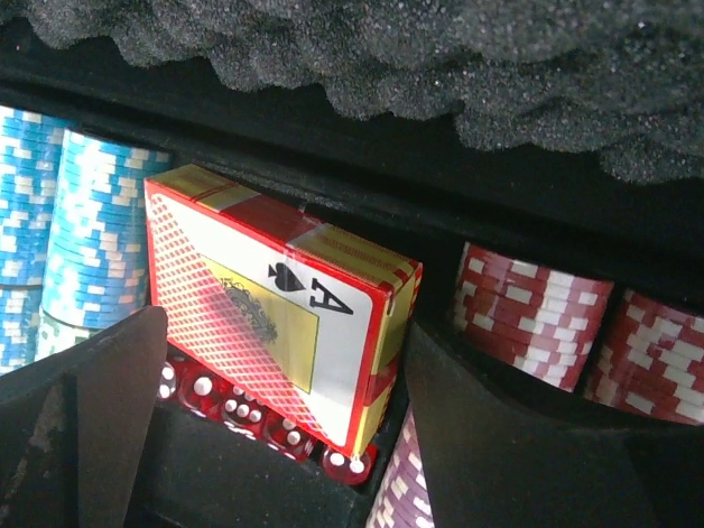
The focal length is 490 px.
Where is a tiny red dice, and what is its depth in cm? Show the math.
Pixel: (288, 438)
Opposite edges: (264, 425), (312, 451)
Size in the image = sqrt((312 - 264)**2 + (451 - 425)**2) = 55 px
Real size ~ 1.9 cm
Distance from the camera = focal length * real size / size in the image = 490 * 1.9 / 55 = 16.9 cm
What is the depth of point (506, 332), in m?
0.126
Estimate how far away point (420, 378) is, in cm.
12.3
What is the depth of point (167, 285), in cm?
16.7
